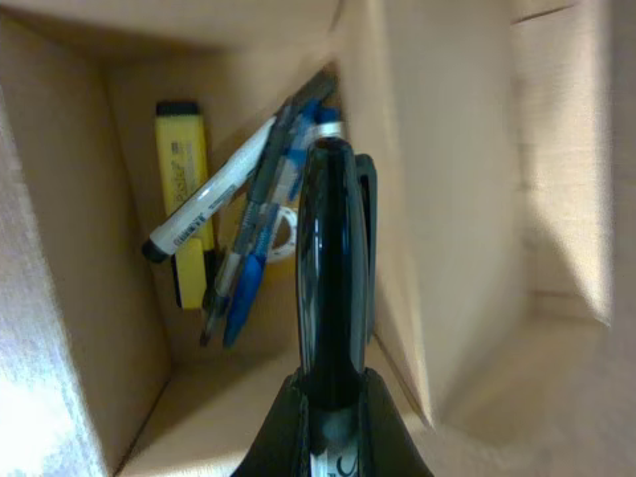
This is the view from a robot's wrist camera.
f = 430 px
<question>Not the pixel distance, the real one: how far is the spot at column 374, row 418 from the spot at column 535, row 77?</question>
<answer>0.249 m</answer>
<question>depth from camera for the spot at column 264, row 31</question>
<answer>0.225 m</answer>
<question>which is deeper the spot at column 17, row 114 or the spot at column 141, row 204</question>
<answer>The spot at column 141, row 204</answer>
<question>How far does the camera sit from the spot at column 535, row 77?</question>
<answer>0.248 m</answer>
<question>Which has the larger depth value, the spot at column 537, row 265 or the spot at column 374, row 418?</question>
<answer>The spot at column 537, row 265</answer>
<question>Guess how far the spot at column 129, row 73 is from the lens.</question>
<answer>0.242 m</answer>
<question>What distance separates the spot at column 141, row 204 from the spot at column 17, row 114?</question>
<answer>0.099 m</answer>
